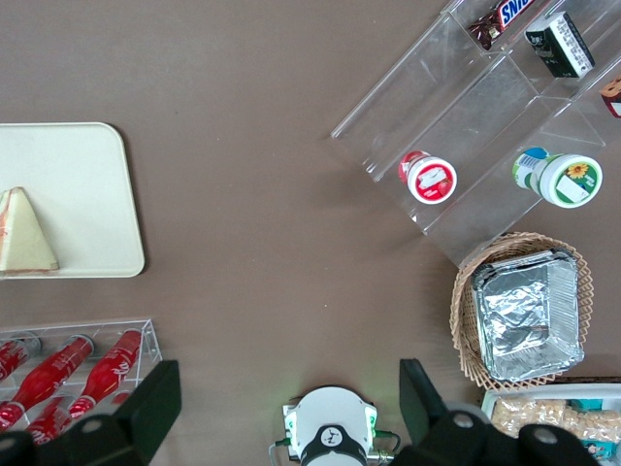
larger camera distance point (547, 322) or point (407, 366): point (547, 322)
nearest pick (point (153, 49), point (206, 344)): point (153, 49)
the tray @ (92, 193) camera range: 616 mm
